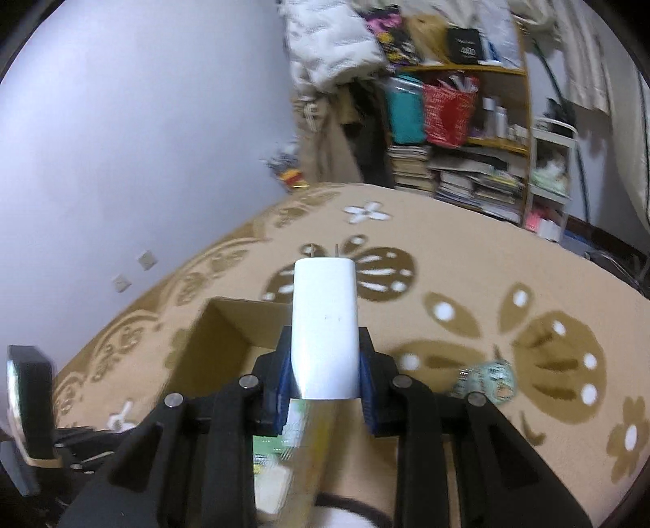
The white charger block at pixel [323, 318] is roughly 2.7 cm across.
Measured point to point, the box at pixel [233, 332] and the white charger block at pixel [323, 318] are 23.5 cm apart.
Ranking the tan bedspread at pixel [454, 286] and the white charger block at pixel [323, 318] by depth, the farther comes out as the tan bedspread.
